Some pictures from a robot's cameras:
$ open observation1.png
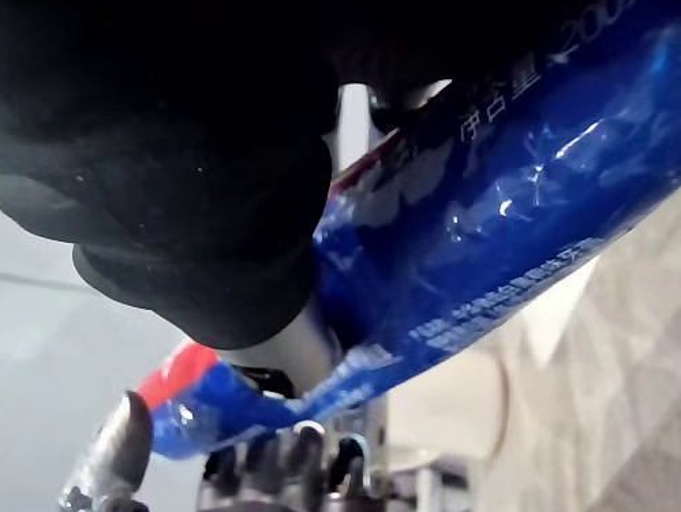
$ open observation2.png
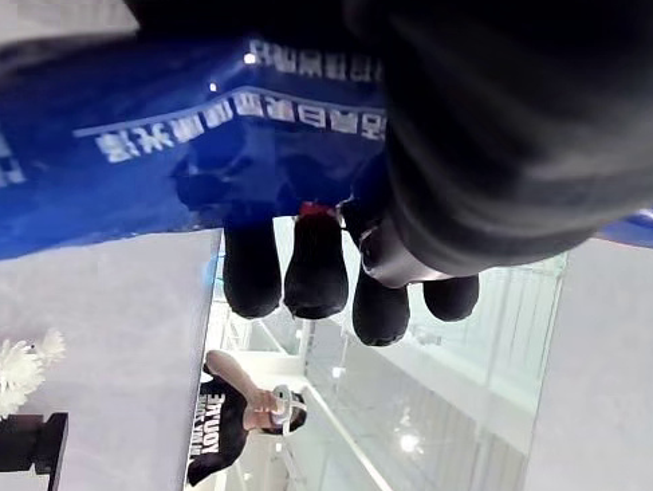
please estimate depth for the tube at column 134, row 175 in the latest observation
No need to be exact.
approx. 0.10m

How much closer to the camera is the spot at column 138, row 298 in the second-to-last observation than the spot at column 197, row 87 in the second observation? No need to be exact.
0.02m

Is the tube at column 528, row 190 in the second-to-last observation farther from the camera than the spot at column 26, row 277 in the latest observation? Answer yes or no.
no

